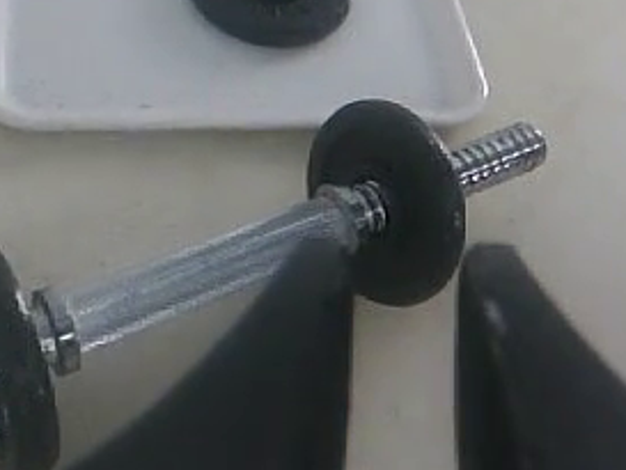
Is the bar at pixel [177, 280] at less than 9 inches from the camera? Write 1 for yes and 0 for no.

0

The surface at [276, 8] and the surface at [374, 335]: which one is nearer to the camera?

The surface at [374, 335].

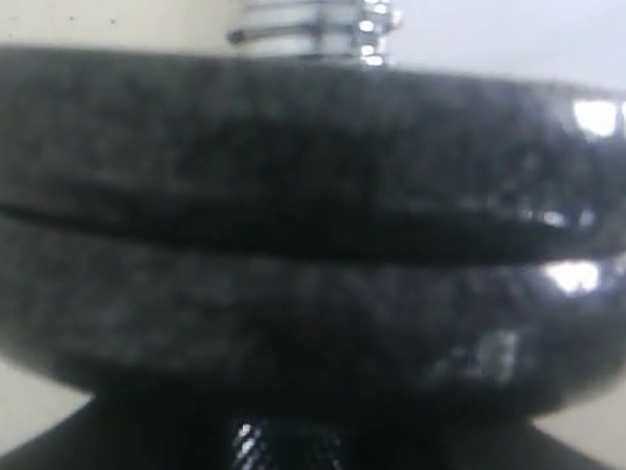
Is the surface at [208, 39] at less than 5 inches from the camera? Write 1 for yes and 0 for no.

0

The surface at [601, 33] and the surface at [11, 35]: which one is nearer to the camera?

The surface at [11, 35].

